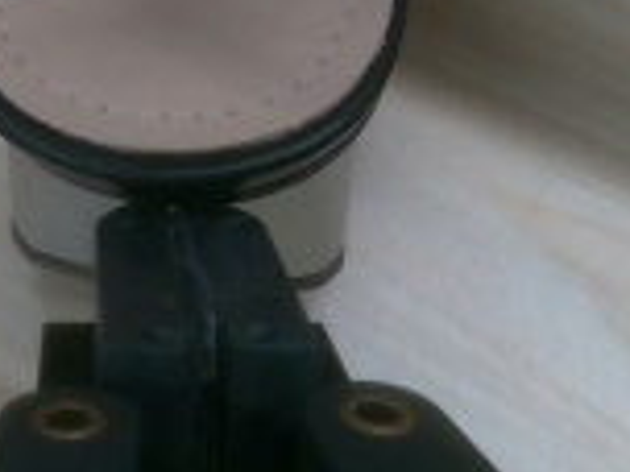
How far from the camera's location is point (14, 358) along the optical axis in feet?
0.48

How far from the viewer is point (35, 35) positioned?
9.0cm

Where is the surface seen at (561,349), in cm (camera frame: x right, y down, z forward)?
(3.7, 1.8, 15.7)

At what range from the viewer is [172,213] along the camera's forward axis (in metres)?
0.10

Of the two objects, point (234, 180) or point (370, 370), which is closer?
point (234, 180)

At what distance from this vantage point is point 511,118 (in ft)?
0.55

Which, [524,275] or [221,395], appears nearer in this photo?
[221,395]

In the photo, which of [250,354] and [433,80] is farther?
[433,80]

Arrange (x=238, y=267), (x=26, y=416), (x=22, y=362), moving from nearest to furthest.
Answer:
1. (x=26, y=416)
2. (x=238, y=267)
3. (x=22, y=362)

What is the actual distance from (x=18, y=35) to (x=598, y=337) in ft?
0.35

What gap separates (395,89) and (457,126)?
1.2 cm

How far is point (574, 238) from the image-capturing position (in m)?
0.16

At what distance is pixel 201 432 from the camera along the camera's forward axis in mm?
80

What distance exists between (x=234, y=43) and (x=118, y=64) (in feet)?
0.04

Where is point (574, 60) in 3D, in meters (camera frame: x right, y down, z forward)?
(0.043, -0.031, 0.171)

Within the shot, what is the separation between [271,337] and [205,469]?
13mm

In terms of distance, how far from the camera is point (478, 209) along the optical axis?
0.16m

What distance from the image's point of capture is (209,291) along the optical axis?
0.281 ft

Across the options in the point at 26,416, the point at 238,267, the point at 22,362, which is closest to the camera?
the point at 26,416

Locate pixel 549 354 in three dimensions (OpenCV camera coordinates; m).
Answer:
(0.036, 0.019, 0.157)

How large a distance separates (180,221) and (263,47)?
20 mm

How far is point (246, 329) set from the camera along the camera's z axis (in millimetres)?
80
